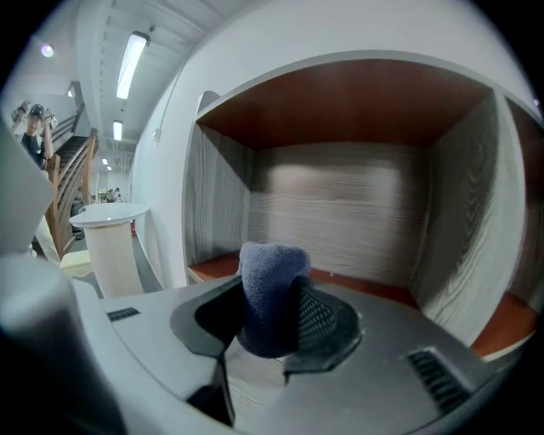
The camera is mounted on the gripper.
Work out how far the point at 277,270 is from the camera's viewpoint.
The point at 277,270 has a depth from the camera of 7.8 cm.
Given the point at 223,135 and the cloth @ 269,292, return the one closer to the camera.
Between the point at 223,135 and the cloth @ 269,292, the lens is nearest to the cloth @ 269,292.
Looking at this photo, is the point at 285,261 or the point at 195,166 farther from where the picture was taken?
Between the point at 195,166 and the point at 285,261, the one that lies farther from the camera is the point at 195,166.
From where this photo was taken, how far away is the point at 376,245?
Relative to the camera, the point at 376,245 sits at a depth of 15.0 cm.
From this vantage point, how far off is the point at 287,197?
The point at 287,197 is at a depth of 22.1 cm.
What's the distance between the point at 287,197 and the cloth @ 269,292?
Measured point to point, the point at 287,197 and the cloth @ 269,292 are 16.7 cm apart.
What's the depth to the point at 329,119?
Seen from the camera, the point at 329,119 lies at a depth of 12.1 cm.
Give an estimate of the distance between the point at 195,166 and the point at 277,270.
A straight line from the point at 195,166 to the point at 277,270 would be 16.6 cm long.
